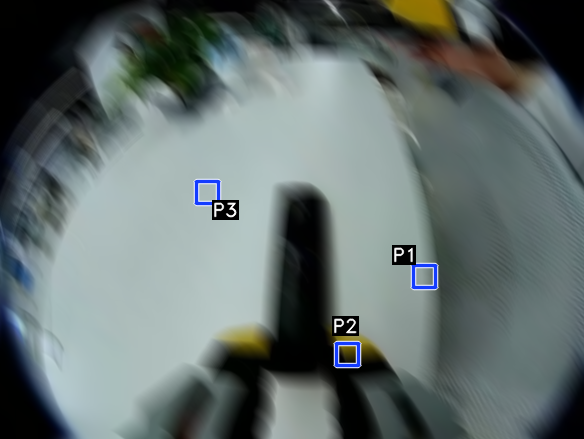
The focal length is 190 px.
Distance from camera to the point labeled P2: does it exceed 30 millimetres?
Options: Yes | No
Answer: Yes
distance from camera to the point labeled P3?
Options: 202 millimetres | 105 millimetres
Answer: 202 millimetres
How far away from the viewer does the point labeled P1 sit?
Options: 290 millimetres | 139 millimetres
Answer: 139 millimetres
